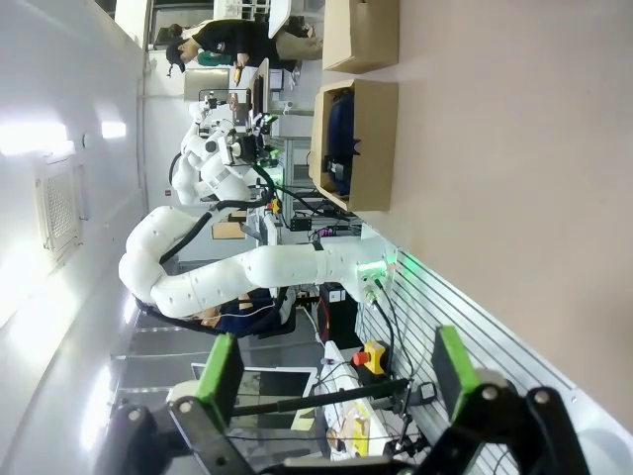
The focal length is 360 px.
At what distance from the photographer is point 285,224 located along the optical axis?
2.61 meters

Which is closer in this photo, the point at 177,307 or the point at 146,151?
the point at 177,307

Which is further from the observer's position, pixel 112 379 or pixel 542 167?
pixel 112 379

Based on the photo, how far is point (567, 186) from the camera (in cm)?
28.6

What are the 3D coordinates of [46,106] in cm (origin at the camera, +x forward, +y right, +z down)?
(223.1, -229.4, -117.6)

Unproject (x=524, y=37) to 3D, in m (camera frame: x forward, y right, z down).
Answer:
(0.301, 0.232, -0.232)

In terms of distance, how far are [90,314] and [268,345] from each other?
219.3 centimetres

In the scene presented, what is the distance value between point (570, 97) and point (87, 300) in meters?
3.88

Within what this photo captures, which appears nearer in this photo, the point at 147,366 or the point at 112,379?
the point at 112,379

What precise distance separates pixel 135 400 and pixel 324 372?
2.94m

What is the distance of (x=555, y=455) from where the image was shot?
0.07 meters

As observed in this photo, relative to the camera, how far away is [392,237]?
66.4 cm

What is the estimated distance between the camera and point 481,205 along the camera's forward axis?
0.42 m

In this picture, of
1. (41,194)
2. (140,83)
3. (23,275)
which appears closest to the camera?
(23,275)

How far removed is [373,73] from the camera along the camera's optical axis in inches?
26.77

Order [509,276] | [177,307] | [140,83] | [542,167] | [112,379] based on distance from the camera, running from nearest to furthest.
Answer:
[542,167] < [509,276] < [177,307] < [112,379] < [140,83]

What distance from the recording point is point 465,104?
1.392 ft

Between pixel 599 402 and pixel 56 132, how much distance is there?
3.59 metres

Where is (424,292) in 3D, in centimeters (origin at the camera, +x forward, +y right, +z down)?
(80.2, 25.3, 11.1)

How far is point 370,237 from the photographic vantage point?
1048 mm

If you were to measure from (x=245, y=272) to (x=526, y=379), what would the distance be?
2.195 ft

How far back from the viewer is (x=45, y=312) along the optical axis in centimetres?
223.7

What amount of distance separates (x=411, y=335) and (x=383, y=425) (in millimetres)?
239
